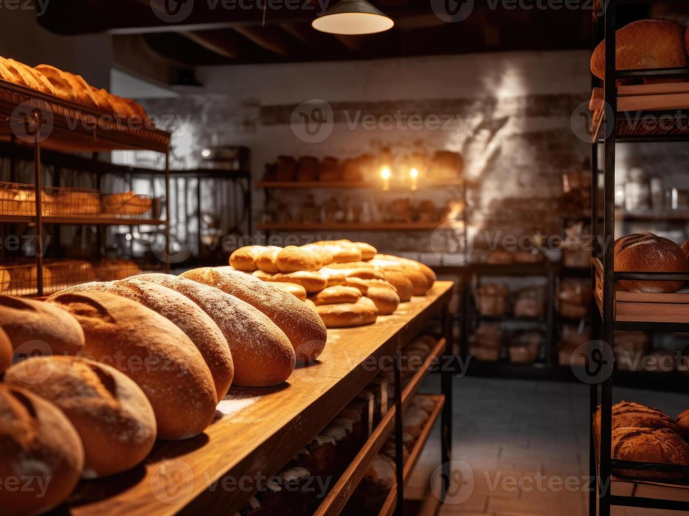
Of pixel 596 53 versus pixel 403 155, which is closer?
pixel 596 53

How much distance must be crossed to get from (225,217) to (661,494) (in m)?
6.22

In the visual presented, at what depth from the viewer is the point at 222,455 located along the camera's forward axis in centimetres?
91

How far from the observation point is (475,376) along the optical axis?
20.1ft

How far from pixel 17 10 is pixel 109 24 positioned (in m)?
0.65

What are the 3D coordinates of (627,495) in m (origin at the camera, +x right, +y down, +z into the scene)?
(0.73, 0.61, 1.63)

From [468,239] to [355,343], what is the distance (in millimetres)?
4959

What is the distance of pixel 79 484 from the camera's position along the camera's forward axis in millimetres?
787

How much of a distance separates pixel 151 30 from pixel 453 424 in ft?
12.8

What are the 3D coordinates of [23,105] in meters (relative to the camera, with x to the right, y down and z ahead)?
(-1.50, -0.71, 2.96)

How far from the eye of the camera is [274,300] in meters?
1.52

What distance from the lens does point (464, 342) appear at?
6118 millimetres

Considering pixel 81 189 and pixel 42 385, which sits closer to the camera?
pixel 42 385

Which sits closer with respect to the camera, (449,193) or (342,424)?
(342,424)

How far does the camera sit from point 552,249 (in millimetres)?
6303

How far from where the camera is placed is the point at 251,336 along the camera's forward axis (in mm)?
1254

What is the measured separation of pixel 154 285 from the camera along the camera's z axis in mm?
1199

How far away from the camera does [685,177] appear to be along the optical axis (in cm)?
594

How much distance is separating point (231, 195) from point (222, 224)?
1.17 feet

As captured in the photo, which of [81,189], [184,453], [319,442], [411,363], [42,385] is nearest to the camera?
[42,385]

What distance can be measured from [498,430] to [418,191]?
3.05 m

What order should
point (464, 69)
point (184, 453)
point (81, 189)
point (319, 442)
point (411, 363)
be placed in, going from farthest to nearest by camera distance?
1. point (464, 69)
2. point (81, 189)
3. point (411, 363)
4. point (319, 442)
5. point (184, 453)

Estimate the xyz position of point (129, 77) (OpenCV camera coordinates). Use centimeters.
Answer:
(-227, -191, 669)
